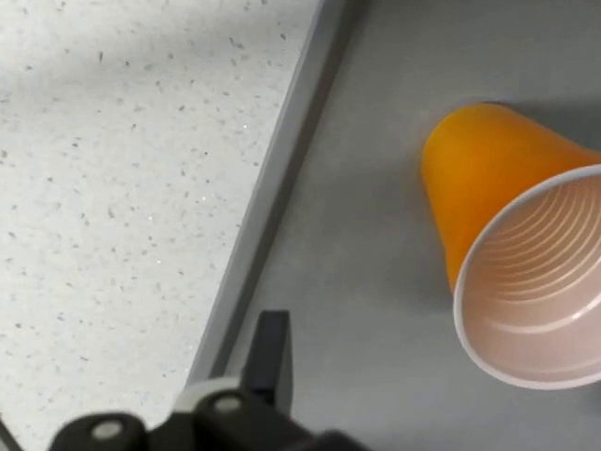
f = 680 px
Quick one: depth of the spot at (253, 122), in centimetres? 32.0 cm
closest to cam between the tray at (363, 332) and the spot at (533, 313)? The spot at (533, 313)
